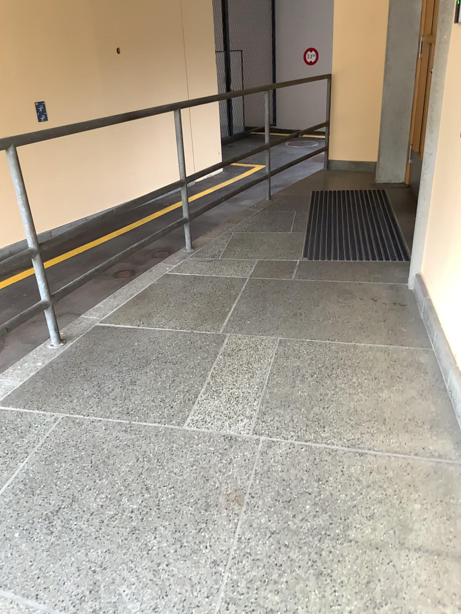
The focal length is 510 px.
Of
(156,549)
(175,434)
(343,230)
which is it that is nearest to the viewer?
(156,549)

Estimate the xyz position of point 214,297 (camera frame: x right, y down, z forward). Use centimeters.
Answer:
(-9, -2, 279)

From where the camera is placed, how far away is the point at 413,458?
1.62 m

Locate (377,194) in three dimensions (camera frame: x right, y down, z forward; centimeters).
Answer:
(132, -95, 455)

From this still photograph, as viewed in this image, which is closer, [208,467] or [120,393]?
[208,467]

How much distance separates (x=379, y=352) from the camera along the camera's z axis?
219cm

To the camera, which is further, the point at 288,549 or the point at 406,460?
the point at 406,460

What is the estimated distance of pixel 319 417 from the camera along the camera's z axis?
1832mm

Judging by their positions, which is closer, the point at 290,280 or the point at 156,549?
the point at 156,549

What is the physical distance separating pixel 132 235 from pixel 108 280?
12.9 inches

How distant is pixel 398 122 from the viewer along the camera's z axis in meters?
4.50

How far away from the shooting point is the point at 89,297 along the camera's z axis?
8.30ft

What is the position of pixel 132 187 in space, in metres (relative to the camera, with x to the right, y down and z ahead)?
(-0.54, -0.63, 2.81)

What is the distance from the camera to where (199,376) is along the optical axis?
2.11 meters

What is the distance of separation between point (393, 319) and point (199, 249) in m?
1.50

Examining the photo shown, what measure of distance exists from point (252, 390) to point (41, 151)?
1.35 meters

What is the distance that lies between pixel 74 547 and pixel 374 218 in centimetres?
325

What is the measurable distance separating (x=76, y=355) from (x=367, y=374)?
1273mm

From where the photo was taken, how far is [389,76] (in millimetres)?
4434

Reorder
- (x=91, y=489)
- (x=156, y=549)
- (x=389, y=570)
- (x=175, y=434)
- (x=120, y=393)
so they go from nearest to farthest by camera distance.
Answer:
(x=389, y=570), (x=156, y=549), (x=91, y=489), (x=175, y=434), (x=120, y=393)

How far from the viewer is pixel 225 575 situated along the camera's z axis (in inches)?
51.0

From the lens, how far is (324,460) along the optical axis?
163cm

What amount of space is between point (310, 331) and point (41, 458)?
128 cm
